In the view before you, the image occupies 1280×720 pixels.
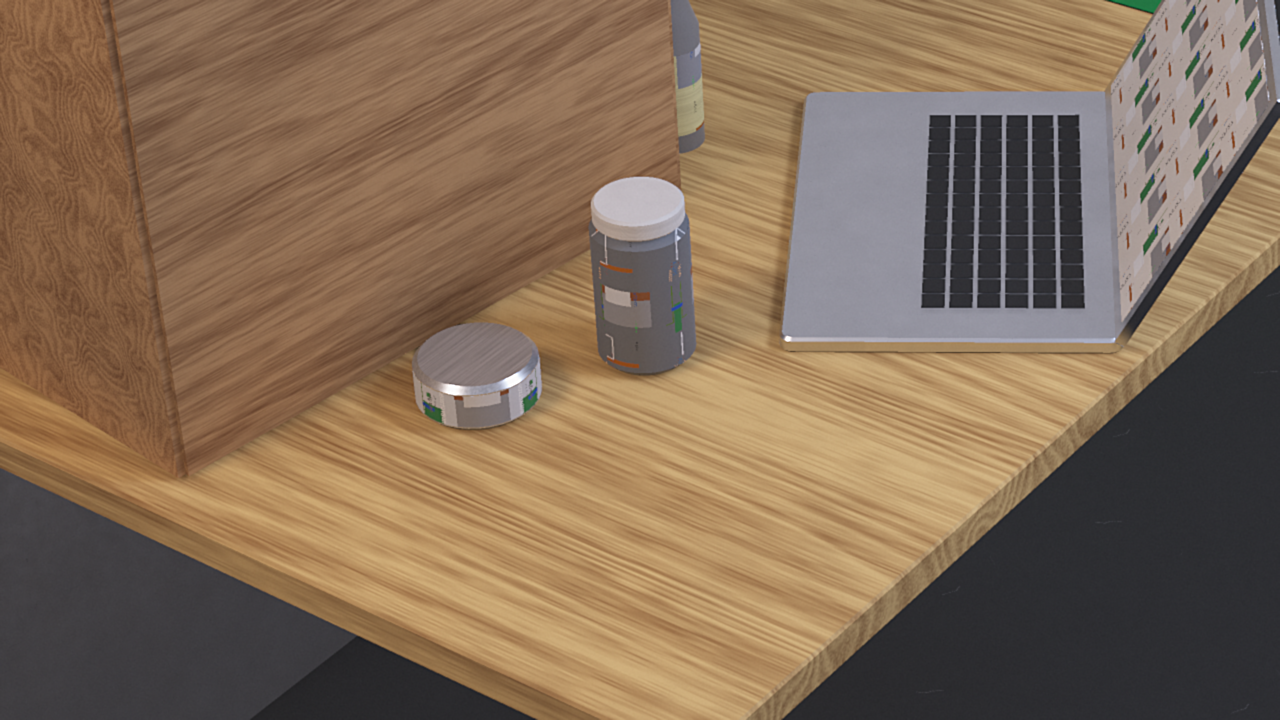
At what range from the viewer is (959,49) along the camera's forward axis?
2632mm

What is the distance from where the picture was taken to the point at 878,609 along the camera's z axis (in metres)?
2.068

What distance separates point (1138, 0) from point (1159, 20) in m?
2.109

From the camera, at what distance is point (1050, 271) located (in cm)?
233.4

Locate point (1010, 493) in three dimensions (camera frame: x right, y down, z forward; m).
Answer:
(0.238, 0.086, 2.165)

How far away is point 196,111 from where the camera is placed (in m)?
2.094

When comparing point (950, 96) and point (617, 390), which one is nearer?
point (617, 390)

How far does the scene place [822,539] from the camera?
2.115 m

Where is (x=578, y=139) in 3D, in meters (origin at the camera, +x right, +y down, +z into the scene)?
(-0.043, -0.154, 2.360)

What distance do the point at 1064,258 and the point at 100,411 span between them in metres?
0.671

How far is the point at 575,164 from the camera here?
2.367 meters

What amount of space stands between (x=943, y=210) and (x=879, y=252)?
2.77 inches

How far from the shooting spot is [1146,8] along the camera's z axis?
4.551 metres

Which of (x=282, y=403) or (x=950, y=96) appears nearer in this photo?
(x=282, y=403)

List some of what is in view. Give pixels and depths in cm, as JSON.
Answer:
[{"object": "laptop", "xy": [1025, 196], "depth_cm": 241.9}]

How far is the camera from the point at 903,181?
2447 mm

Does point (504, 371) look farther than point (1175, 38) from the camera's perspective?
No

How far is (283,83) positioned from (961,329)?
49.1 centimetres
